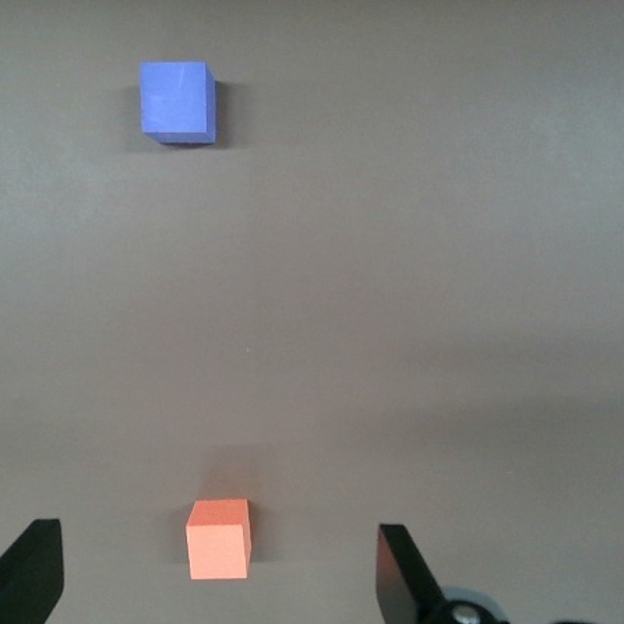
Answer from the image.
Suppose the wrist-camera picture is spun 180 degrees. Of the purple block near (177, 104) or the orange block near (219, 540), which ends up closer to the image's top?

The orange block.

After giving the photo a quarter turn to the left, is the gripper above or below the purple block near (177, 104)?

Above.

